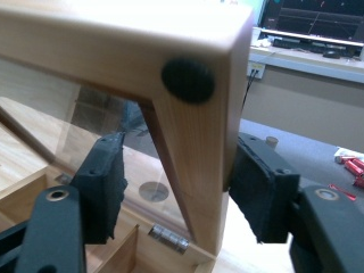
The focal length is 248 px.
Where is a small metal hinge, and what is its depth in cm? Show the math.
Position in the image: (170, 237)
Edges: (152, 228), (186, 248)
Size in pixels = √((186 - 152)² + (248 - 228)²) = 39 px
Actual size ≈ 3.7 cm
Distance = focal length × actual size / size in pixels = 248 × 3.7 / 39 = 23.5 cm
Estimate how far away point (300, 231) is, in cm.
6.8
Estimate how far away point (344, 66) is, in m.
1.191
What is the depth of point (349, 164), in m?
1.696
